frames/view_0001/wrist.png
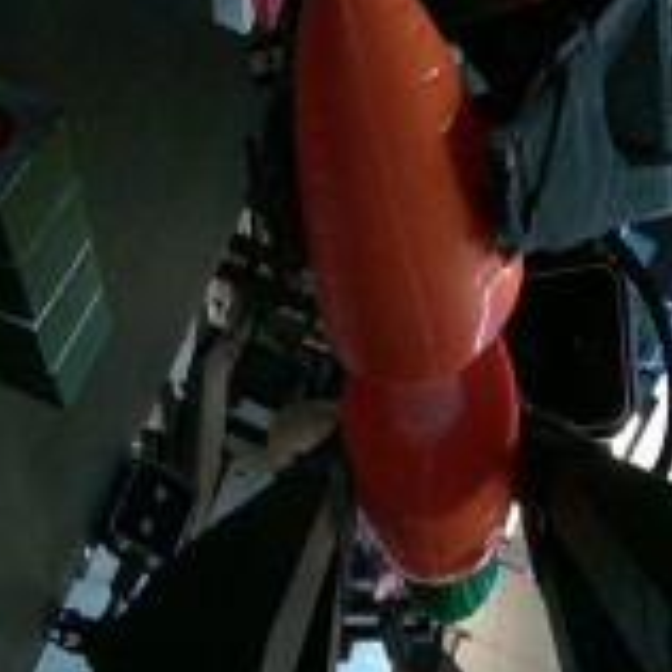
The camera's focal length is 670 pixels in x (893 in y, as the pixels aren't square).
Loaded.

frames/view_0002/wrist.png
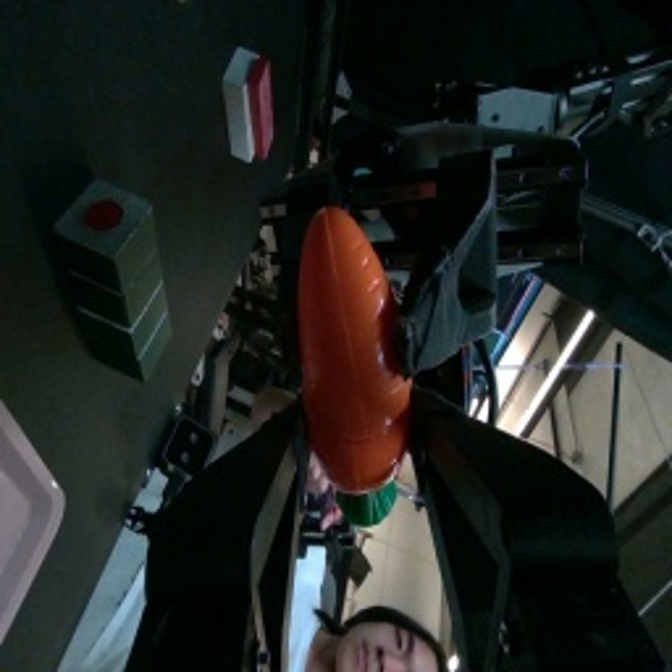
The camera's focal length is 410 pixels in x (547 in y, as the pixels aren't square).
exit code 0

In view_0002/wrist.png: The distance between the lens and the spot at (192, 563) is 7.0 centimeters.
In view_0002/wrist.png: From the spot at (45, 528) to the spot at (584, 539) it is 30.5 centimeters.
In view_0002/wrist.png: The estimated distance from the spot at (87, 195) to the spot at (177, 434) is 24.1 centimeters.
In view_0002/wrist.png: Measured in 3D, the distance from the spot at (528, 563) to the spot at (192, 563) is 5.8 centimeters.
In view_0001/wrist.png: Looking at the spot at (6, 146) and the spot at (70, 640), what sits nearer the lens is the spot at (6, 146).
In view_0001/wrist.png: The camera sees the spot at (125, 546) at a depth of 41.0 centimeters.
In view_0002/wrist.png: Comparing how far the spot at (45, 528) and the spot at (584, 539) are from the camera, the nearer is the spot at (584, 539).
